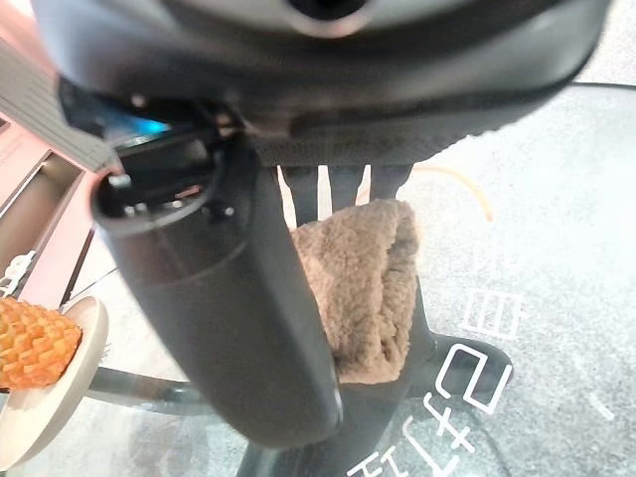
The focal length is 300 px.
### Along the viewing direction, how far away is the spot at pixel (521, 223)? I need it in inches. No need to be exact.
About 22 in.

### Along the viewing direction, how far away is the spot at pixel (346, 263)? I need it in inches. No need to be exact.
About 4 in.

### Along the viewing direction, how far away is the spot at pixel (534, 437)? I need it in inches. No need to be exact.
About 16 in.

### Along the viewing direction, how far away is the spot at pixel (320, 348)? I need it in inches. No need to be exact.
About 3 in.

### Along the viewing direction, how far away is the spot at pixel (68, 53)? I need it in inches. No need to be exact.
About 2 in.

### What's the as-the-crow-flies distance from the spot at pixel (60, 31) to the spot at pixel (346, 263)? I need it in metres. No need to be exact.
About 0.09 m.

